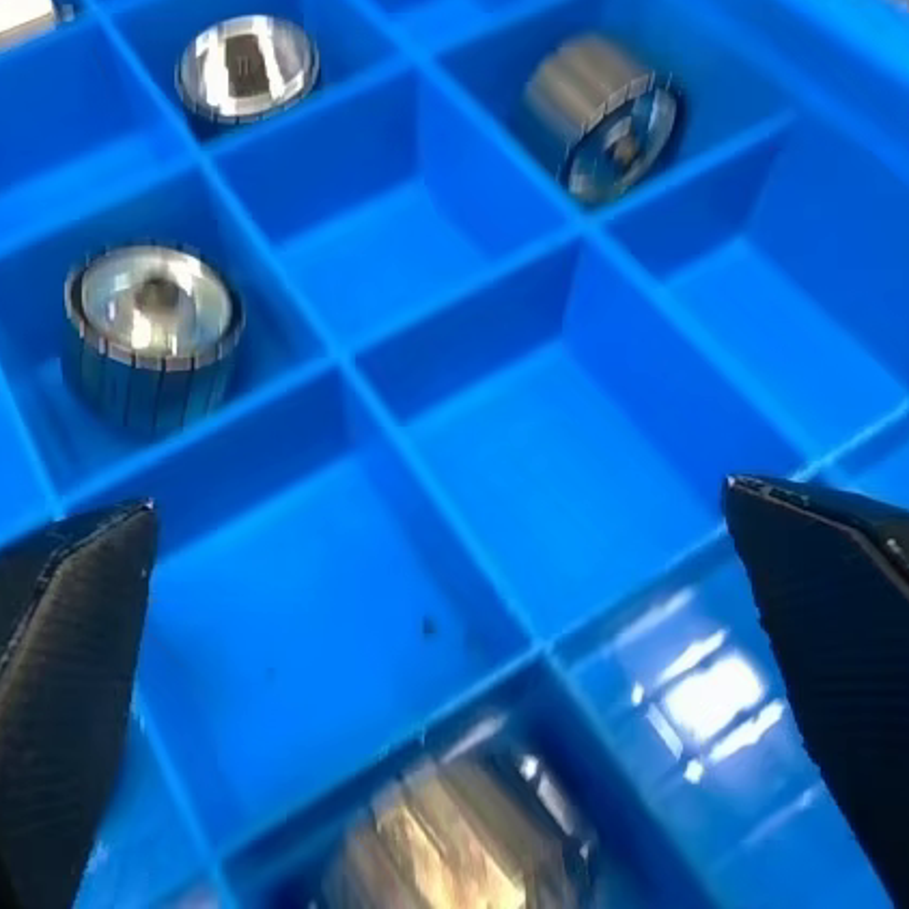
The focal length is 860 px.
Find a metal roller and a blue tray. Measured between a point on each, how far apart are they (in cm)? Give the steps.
Metal roller: pixel (597, 123), depth ≈ 17.1 cm
Blue tray: pixel (444, 511), depth ≈ 13.2 cm
Gap in the image plane ≈ 8.1 cm
Depth gap = 17.1 − 13.2 = 3.9 cm
Distance = √(gap in the image plane² + depth gap²) = √(8.1² + 3.9²) = 9.0 cm
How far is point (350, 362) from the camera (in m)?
0.146
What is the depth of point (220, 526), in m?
0.161
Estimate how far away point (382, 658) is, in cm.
14.9
